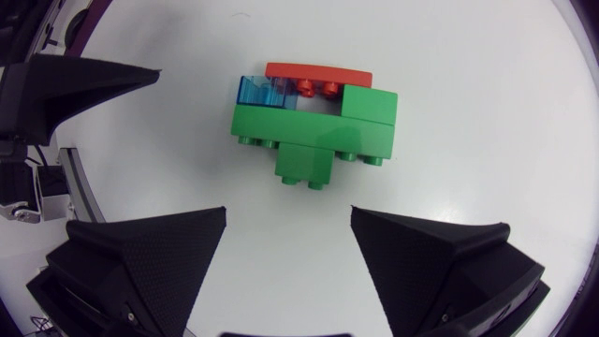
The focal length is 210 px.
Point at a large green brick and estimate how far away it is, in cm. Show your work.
Pixel: (340, 134)
Edge pixels: (311, 146), (314, 113)
Size in the image = √((314 - 311)² + (146 - 113)²) = 33 px
Physical size ≈ 1.8 cm
Distance = focal length × physical size / size in the image = 210 × 1.8 / 33 = 11.5 cm
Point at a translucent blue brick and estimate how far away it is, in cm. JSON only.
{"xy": [267, 92], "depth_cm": 12.4}
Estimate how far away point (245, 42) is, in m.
0.156
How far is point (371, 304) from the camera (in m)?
0.137
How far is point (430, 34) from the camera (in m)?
0.124
